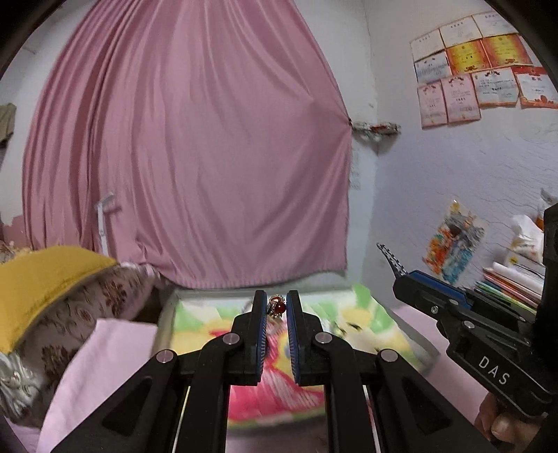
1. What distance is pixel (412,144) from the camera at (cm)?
About 95.4 cm.
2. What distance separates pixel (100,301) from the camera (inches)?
About 19.9 in.
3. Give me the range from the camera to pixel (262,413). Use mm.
About 158 mm.
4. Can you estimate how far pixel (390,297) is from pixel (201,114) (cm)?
About 155.4 cm.
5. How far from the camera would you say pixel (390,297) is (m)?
About 1.172 m.
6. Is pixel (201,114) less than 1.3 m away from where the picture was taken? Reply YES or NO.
YES.
